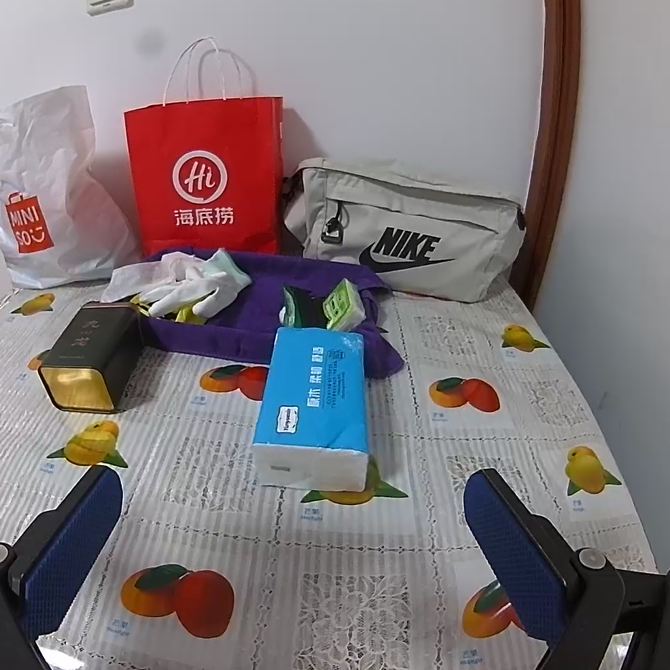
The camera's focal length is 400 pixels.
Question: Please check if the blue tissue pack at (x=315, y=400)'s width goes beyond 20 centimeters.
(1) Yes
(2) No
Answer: 2

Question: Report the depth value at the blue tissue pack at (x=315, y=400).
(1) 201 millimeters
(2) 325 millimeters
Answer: 2

